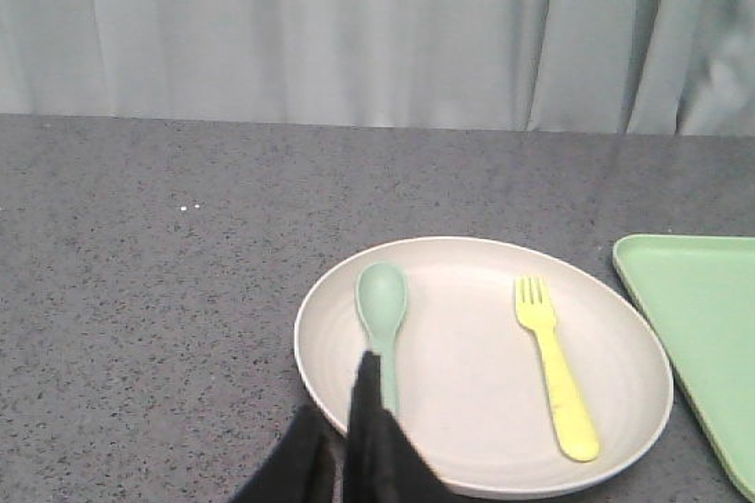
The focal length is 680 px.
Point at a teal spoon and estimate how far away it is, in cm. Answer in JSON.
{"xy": [380, 290], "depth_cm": 46.7}
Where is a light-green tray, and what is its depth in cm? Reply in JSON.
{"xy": [715, 296], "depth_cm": 50.8}
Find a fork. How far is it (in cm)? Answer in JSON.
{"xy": [574, 427], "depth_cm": 38.6}
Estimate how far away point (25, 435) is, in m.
0.378
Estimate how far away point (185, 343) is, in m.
0.446
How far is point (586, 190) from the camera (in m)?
0.640
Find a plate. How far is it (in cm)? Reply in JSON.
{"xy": [472, 411], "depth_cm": 40.9}
